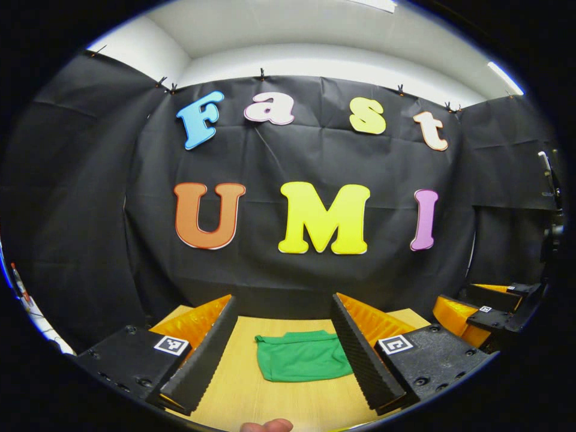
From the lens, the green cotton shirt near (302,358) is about 0.416 m away.
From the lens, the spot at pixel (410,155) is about 0.685 m away.
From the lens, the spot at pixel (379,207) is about 0.678 m away.
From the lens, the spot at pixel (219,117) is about 0.675 m away.
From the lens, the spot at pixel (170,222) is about 0.663 m away.
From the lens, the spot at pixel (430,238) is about 0.678 m away.
